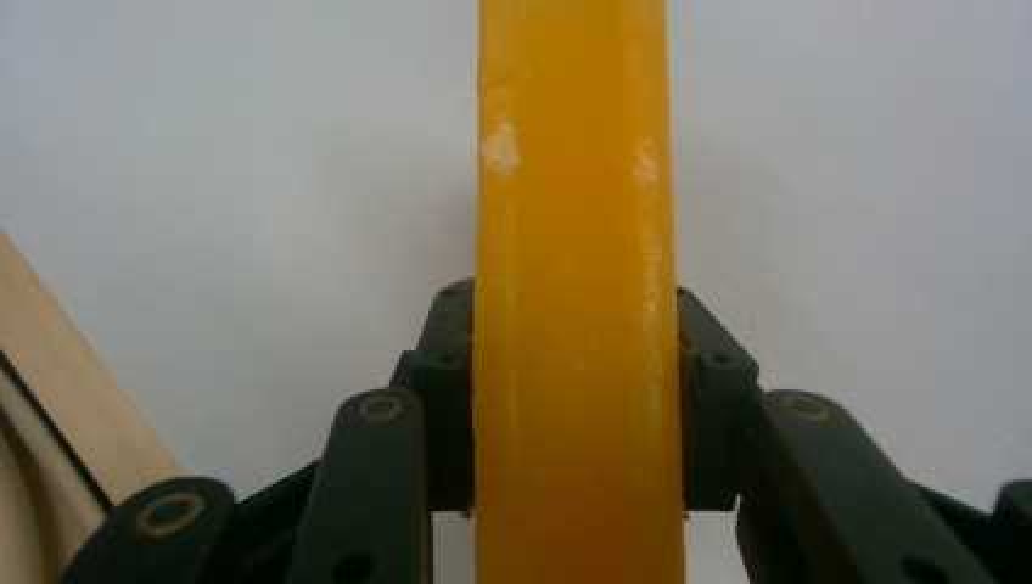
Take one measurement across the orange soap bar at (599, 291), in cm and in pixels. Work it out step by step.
Physical span ~ 2.9 cm
Opposite edges: (476, 293), (673, 290)
Apparent span = sqrt((673 - 476)**2 + (293 - 290)**2) = 197 px
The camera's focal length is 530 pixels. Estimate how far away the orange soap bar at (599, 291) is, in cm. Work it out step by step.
Distance from the camera = focal length * physical span / apparent span = 530 * 2.9 / 197 = 7.8 cm
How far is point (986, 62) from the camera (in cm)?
17.7
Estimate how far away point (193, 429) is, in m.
0.159
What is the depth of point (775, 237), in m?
0.166
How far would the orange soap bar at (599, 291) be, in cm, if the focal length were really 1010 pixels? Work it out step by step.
Distance from the camera = focal length * physical span / apparent span = 1010 * 2.9 / 197 = 14.9 cm
